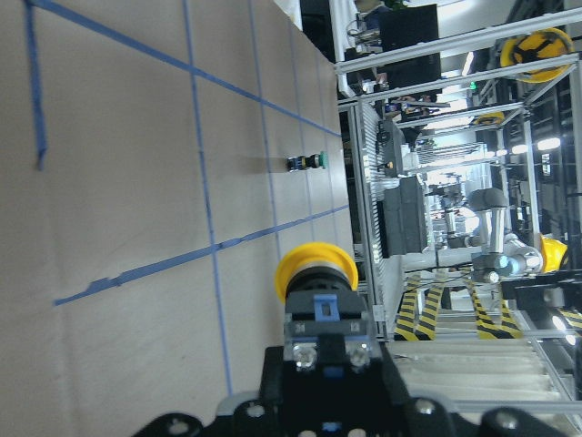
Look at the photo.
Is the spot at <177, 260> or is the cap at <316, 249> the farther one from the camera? The spot at <177, 260>
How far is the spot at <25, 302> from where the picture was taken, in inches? Around 12.1 in
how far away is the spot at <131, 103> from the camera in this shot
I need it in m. Around 0.440 m
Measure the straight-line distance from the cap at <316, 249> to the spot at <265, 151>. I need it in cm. Around 58.5 cm
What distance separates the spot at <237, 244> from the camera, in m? Around 0.622 m
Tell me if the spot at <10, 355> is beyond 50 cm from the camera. No
